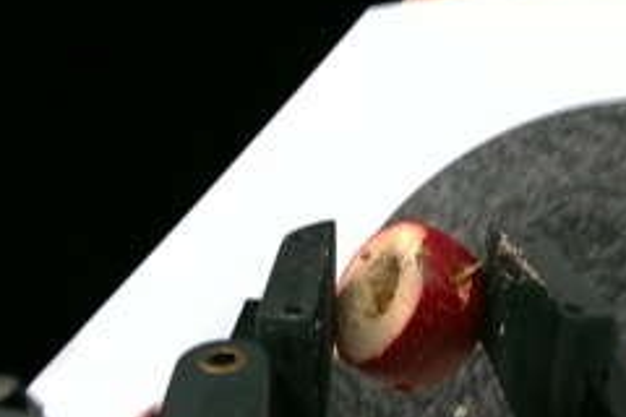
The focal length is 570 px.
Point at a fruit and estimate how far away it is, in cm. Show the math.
Location: (410, 290)
Edges: (342, 272), (478, 339)
Span in pixels = √((478 - 342)² + (339 - 272)²) = 152 px
True span ≈ 2.5 cm
Distance = focal length · true span / span in pixels = 570 · 2.5 / 152 = 9.4 cm
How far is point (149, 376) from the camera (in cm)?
40.9
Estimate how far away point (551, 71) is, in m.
0.346
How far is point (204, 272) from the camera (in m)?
0.462
